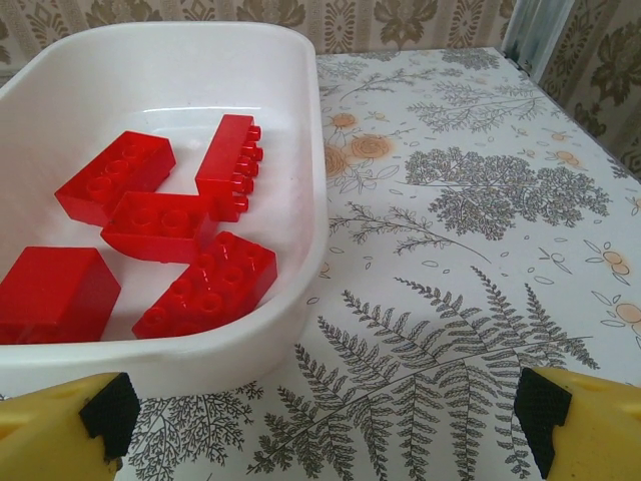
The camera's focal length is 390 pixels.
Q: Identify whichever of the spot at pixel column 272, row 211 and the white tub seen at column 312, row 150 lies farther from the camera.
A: My answer is the spot at pixel column 272, row 211.
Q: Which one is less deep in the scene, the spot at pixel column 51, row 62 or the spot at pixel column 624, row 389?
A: The spot at pixel column 624, row 389 sits closer.
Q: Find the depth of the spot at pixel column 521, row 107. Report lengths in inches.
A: 12.9 inches from the camera.
